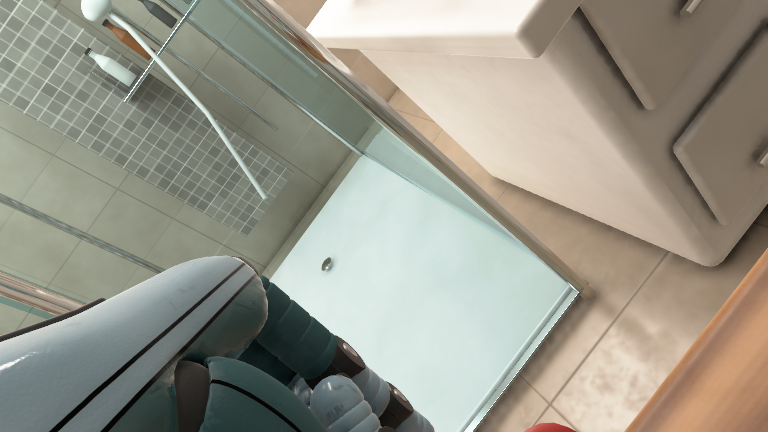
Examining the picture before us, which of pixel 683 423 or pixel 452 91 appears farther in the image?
pixel 452 91

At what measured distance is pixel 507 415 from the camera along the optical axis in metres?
1.17

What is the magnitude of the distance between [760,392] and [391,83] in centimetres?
260.1

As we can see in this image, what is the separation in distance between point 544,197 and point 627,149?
26.16 inches

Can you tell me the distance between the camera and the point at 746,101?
78.6 centimetres

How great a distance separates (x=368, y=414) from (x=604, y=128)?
0.74 meters

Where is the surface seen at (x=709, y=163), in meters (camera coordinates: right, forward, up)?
(0.573, 0.802, 0.092)

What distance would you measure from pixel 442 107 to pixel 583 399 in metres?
0.81

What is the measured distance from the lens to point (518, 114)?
921 millimetres

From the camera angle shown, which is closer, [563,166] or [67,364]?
[67,364]

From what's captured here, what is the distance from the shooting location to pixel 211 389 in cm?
7.3

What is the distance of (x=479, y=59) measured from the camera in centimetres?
80.6

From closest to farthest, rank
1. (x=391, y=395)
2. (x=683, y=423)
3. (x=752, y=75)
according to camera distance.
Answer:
(x=391, y=395), (x=683, y=423), (x=752, y=75)

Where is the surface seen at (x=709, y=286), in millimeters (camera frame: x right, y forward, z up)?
(708, 992, -153)

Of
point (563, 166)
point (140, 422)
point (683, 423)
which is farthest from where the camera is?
point (563, 166)

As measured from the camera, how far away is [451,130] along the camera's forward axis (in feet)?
4.73

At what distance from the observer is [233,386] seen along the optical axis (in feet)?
0.24

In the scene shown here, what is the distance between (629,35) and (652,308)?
685 mm

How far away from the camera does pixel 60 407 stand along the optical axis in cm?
5.6

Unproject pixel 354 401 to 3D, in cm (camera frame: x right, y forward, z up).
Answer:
(-0.7, 11.3, -4.6)

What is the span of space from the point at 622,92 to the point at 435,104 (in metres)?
0.64

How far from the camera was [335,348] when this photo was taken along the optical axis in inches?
4.95
